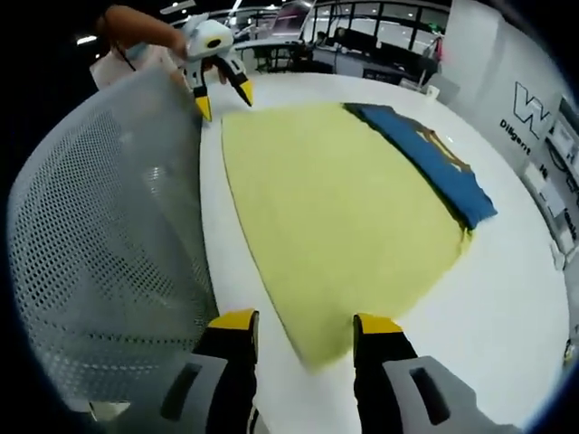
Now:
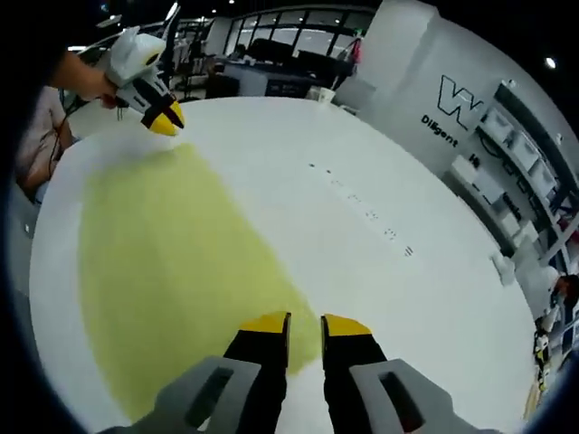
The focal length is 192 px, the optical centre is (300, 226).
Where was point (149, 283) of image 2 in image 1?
[415, 169]
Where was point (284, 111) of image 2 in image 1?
[414, 100]
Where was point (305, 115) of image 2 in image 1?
[428, 106]
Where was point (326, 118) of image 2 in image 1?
[441, 111]
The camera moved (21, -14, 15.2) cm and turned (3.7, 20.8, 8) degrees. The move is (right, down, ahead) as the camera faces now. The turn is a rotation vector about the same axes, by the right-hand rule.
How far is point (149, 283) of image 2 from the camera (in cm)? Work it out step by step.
In image 1: (415, 169)
Lens distortion: too large to triangulate
Depth by eye ≈ 13.8 cm
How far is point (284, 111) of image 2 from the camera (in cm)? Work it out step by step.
In image 1: (414, 100)
Lens distortion: too large to triangulate
Depth by eye ≈ 54.1 cm
